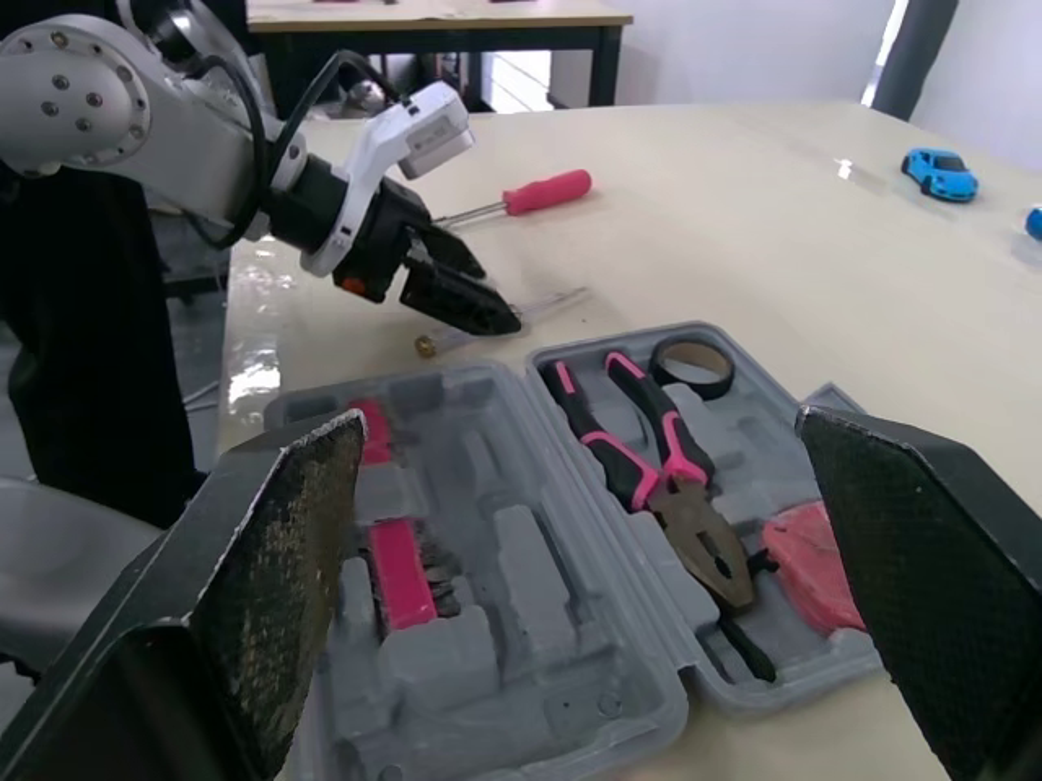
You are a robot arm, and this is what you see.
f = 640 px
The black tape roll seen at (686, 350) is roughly 1.6 inches across.
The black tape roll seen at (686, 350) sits 13.4 inches from the camera.
